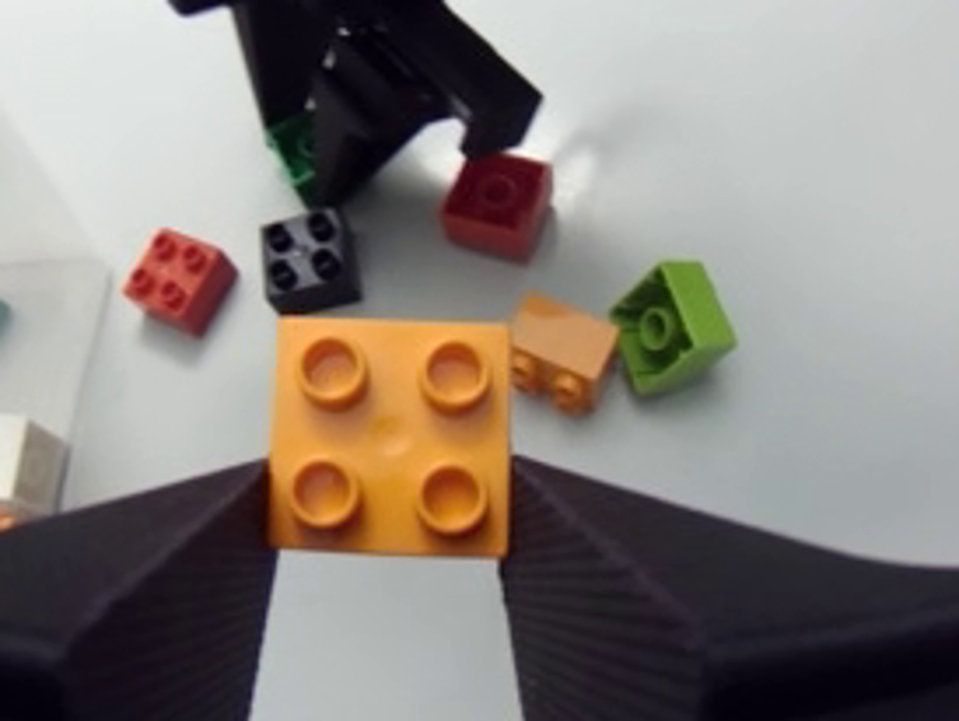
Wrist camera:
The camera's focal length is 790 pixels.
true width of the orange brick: 2.9 centimetres
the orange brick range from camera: 9.5 centimetres
